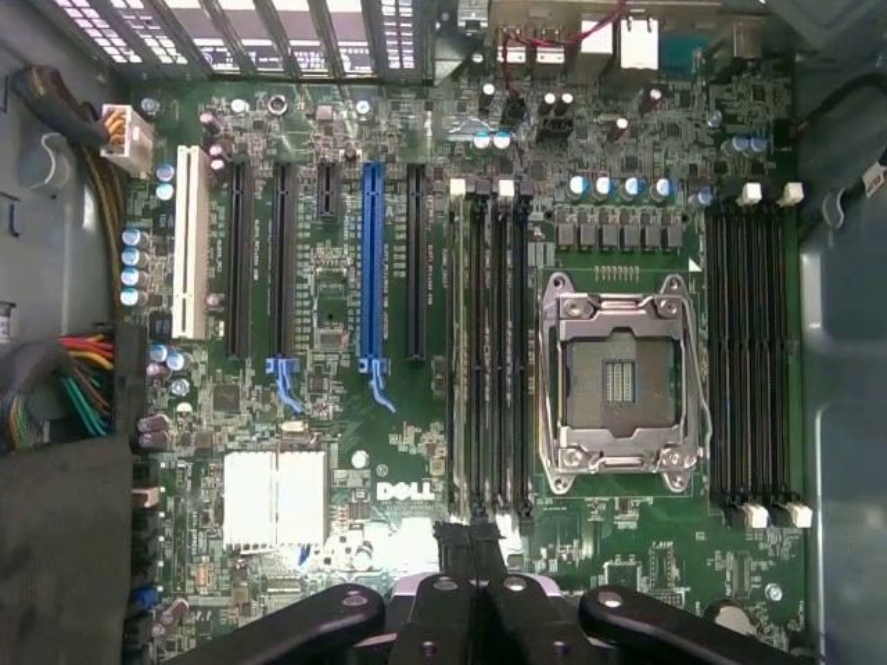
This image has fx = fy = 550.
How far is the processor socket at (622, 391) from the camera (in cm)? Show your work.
True span ~ 8.2 cm
Opposite edges: (621, 296), (623, 472)
Apparent span = sqrt((623 - 621)**2 + (472 - 296)**2) = 176 px
Depth = focal length * true span / apparent span = 550 * 8.2 / 176 = 25.6 cm
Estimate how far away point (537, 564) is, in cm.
25.2
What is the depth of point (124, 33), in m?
0.22
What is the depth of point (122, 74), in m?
0.25
